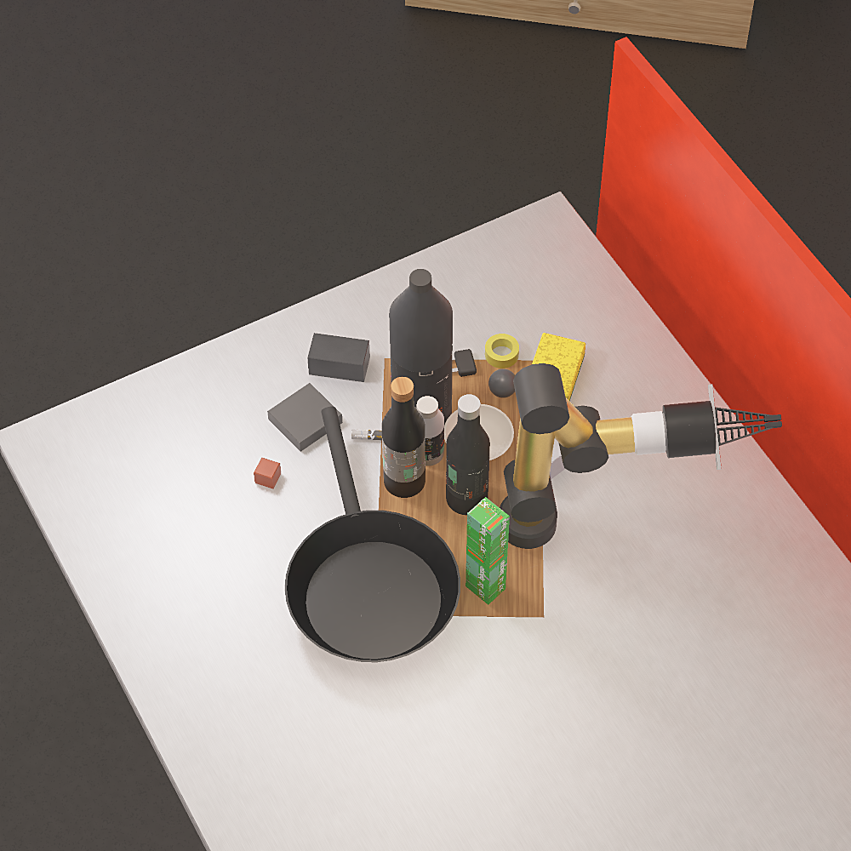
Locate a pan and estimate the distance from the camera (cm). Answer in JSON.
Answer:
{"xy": [370, 576], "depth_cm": 279.8}

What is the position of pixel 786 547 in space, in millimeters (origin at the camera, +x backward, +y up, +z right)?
(-2827, -171, 507)

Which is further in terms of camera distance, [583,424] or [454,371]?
[454,371]

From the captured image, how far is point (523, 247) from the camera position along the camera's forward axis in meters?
3.143

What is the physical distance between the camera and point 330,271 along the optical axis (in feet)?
13.648

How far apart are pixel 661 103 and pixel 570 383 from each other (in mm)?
432

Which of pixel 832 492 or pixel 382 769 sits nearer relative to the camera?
pixel 382 769

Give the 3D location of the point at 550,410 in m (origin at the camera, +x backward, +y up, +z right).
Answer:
(-2.564, 0.019, 0.159)

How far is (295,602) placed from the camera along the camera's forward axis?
2.747 metres

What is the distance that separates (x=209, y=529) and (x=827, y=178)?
1978mm

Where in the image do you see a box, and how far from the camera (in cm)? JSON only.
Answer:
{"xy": [301, 416], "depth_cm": 293.2}

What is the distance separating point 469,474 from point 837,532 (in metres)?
0.611

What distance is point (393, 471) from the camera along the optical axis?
282.9cm

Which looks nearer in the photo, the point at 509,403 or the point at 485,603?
the point at 485,603

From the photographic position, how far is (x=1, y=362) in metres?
4.030

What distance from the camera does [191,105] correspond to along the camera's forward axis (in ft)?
14.538

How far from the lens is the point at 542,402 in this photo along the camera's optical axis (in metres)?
2.558

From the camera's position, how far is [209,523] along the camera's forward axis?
9.365ft

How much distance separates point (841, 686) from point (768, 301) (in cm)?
57.0
